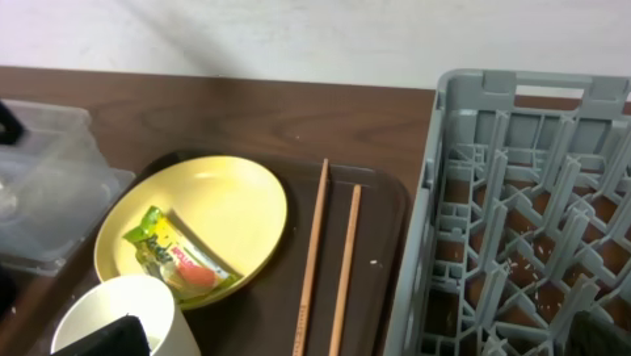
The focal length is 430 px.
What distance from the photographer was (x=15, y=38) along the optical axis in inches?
28.61

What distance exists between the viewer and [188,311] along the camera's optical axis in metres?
0.372

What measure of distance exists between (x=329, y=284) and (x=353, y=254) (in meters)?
0.037

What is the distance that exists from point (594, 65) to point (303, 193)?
36.5 centimetres

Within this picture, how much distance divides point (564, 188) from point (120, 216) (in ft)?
1.374

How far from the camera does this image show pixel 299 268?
38.5 cm

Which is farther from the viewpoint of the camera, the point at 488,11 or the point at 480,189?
the point at 488,11

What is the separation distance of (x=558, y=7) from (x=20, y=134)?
0.505m

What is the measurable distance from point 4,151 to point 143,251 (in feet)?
0.793

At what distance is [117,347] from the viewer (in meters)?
0.087

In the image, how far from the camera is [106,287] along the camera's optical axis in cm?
30.0

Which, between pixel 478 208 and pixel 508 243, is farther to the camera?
pixel 478 208

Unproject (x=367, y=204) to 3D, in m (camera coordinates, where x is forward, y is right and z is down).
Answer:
(0.426, 0.054, 0.027)

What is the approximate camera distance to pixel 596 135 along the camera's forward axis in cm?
39.6

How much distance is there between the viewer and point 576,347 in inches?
3.38

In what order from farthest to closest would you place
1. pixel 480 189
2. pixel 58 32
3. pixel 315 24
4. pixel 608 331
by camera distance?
1. pixel 58 32
2. pixel 315 24
3. pixel 480 189
4. pixel 608 331

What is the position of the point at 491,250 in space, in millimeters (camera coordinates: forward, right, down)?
(323, 139, 57)

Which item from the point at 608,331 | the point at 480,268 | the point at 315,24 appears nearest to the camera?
the point at 608,331

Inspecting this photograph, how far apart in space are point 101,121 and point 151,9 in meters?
0.167

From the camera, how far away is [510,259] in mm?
348

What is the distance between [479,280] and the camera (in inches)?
13.36

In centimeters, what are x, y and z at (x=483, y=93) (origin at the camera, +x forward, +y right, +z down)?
(40.6, 16.4, -8.2)

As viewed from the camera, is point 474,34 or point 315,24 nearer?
point 474,34
